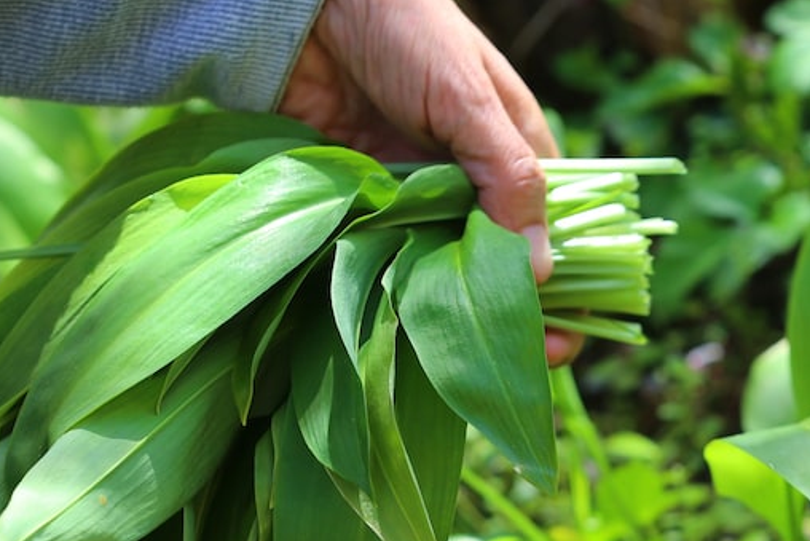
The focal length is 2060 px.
What's the range from the camera to the bunch of wild garlic leaves? I need it in m.

0.630 meters

From this vantage point, how far off is the sunlit leaf at (485, 340)? I need it in m.

0.593 meters

